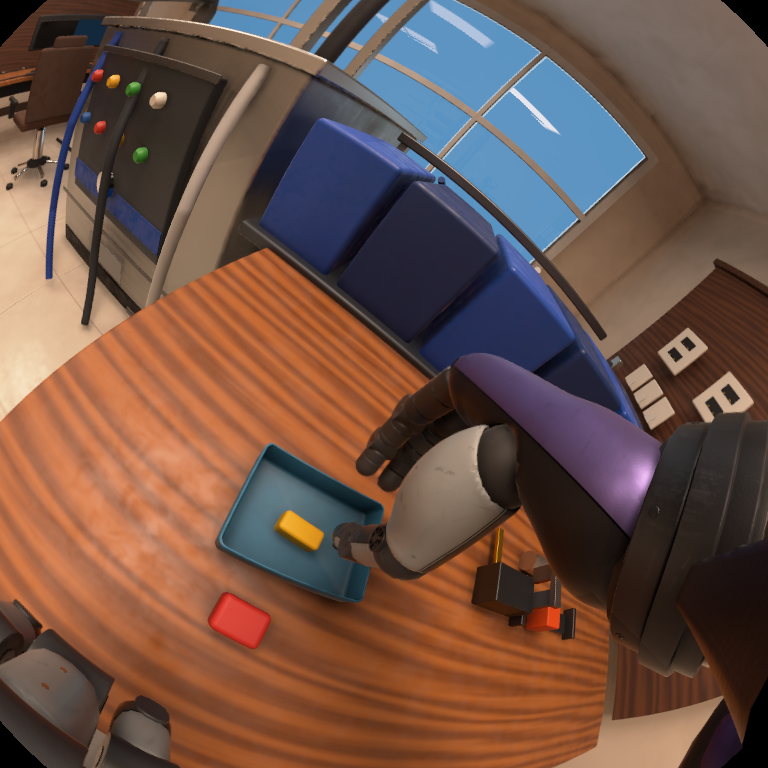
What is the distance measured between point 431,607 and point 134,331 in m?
0.649

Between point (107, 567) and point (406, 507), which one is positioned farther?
point (107, 567)

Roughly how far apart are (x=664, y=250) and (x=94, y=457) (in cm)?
427.7

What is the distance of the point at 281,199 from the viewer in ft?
2.039

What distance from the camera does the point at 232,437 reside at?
1.286ft

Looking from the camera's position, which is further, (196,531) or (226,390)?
(226,390)

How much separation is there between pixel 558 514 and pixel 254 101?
963 mm

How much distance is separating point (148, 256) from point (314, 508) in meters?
1.104

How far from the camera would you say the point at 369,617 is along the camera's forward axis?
0.349 m

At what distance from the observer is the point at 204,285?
0.499 m

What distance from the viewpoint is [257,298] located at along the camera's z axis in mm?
567

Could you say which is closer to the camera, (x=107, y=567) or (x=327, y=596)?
(x=107, y=567)

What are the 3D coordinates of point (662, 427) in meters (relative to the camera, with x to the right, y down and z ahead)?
(1.604, 0.251, 1.249)

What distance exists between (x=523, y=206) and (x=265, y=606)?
11.866 ft

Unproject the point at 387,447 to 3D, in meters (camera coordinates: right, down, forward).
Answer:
(0.003, 0.061, 0.290)

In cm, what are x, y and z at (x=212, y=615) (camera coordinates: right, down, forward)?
(-18.1, 24.4, 22.4)

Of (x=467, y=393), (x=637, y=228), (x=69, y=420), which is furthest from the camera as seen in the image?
(x=637, y=228)

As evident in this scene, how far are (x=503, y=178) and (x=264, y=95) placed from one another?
296.3 cm

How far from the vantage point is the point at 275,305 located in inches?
23.14

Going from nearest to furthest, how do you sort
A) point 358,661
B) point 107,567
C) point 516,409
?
point 516,409
point 107,567
point 358,661

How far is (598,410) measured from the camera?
0.096m

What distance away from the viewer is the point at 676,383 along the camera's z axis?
4.228 feet

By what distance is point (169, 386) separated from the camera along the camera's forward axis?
1.202 feet
